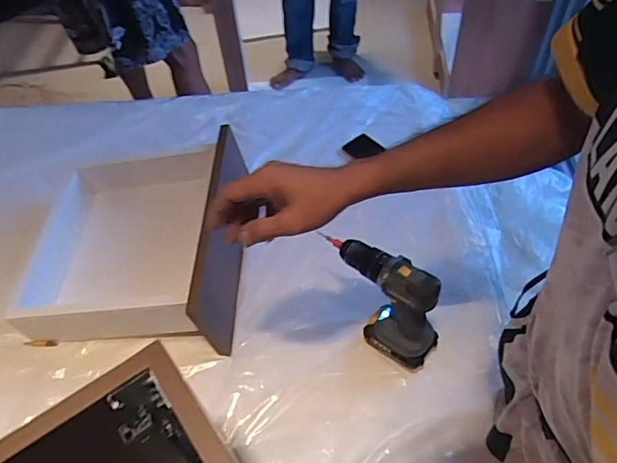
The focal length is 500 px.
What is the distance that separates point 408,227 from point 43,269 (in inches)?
29.19

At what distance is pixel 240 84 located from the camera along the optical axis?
280.5cm

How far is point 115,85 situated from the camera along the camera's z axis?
238.0 cm

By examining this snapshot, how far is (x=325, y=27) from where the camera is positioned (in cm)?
232.1

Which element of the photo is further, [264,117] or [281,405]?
[264,117]

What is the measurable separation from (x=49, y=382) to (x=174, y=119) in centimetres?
67.4

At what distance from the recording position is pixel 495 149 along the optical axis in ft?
1.617

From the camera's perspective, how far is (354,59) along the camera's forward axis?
7.072 feet

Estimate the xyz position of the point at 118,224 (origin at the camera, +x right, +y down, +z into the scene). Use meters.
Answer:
(-0.392, -0.015, 1.030)

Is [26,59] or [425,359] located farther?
[26,59]

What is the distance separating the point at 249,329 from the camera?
2.951 ft

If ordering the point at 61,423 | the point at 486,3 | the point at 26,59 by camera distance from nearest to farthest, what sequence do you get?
the point at 61,423, the point at 486,3, the point at 26,59

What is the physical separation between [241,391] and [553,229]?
43.43 inches

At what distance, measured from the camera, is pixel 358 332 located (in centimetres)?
88.1

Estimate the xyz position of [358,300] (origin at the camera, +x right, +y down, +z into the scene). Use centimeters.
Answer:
(9.2, 12.8, 92.2)

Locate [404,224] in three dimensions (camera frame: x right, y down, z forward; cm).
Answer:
(18.9, -1.3, 98.1)

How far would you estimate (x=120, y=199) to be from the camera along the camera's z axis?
1.049 meters

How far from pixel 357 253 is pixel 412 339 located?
0.167m

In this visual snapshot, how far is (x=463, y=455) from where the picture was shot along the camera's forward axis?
0.746 metres

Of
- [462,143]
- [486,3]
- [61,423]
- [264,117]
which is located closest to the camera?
[61,423]

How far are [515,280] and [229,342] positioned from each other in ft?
3.242

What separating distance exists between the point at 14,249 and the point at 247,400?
65.0cm
